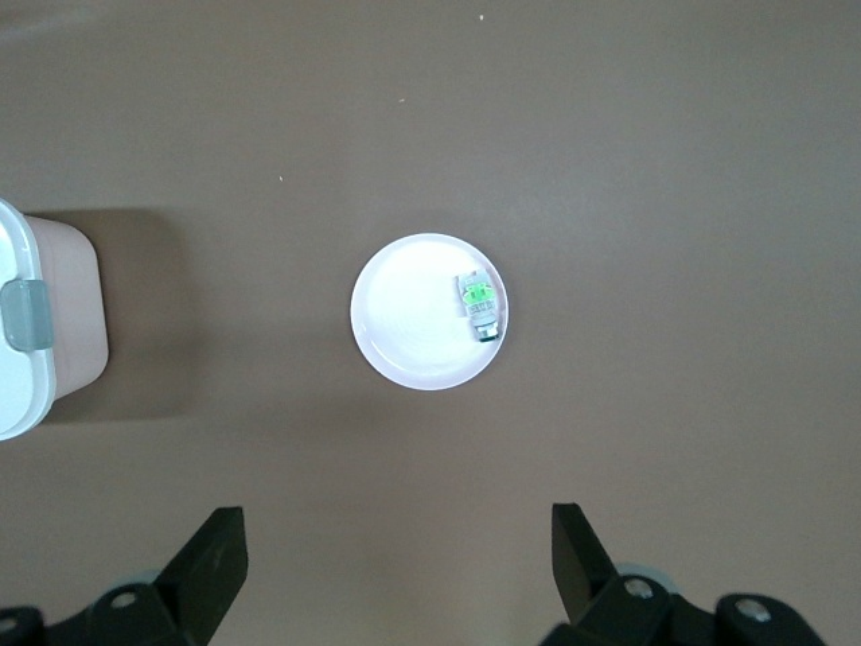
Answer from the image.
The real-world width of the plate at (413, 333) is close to 183 mm.
